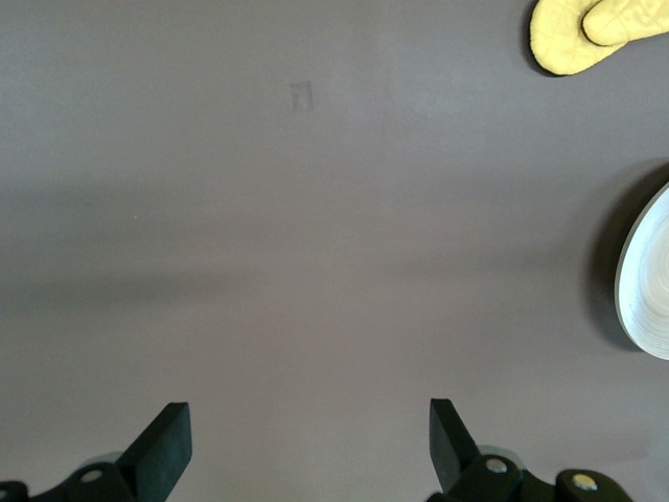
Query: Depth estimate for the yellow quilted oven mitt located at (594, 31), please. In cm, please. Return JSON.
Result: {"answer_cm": 44.6}
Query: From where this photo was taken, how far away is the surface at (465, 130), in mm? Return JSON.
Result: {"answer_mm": 483}
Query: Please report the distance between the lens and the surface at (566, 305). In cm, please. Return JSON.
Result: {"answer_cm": 58.6}
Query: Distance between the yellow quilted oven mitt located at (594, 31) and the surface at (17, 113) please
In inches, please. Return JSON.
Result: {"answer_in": 24.1}
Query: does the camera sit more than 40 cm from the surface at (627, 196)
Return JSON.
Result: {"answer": true}
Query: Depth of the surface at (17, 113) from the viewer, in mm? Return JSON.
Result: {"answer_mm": 395}
